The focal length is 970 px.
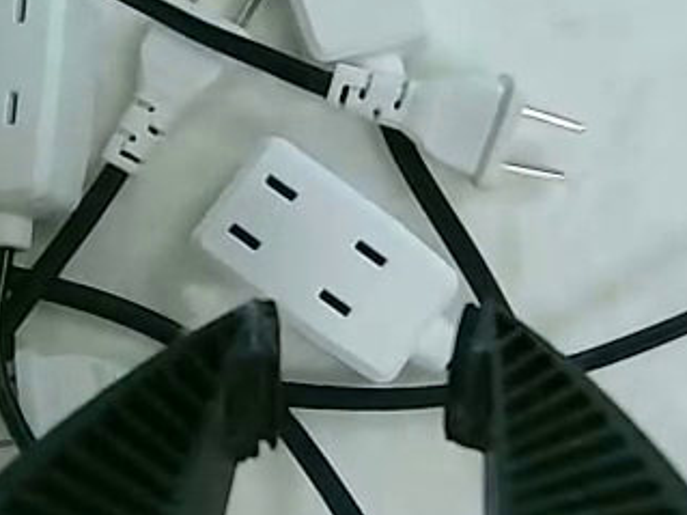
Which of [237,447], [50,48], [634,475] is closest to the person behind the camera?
[634,475]

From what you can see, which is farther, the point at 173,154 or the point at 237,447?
the point at 173,154

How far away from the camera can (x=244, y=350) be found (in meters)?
0.12

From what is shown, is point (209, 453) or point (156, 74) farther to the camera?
point (156, 74)

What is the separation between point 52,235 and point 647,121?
13.3 cm

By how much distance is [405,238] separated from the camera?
19.5cm

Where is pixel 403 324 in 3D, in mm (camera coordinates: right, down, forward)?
(12, 13, 193)

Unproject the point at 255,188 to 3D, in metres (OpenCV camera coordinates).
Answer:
(-0.018, -0.014, 0.194)

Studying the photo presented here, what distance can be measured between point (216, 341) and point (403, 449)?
0.09m

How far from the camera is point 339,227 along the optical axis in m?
0.19

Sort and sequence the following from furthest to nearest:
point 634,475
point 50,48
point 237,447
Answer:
point 50,48, point 237,447, point 634,475

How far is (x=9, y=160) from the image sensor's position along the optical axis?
189 millimetres

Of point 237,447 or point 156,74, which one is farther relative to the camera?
point 156,74

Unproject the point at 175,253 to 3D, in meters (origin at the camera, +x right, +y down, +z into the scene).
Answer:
(-0.037, -0.001, 0.211)

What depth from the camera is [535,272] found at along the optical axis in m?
0.21

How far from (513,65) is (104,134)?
9.3cm

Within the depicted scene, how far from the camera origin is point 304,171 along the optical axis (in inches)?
7.68

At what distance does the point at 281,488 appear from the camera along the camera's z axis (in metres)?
0.20

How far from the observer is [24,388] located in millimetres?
200

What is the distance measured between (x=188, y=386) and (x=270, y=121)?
0.351ft

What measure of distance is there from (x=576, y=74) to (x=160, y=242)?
100 mm

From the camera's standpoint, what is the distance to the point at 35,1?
7.71 inches
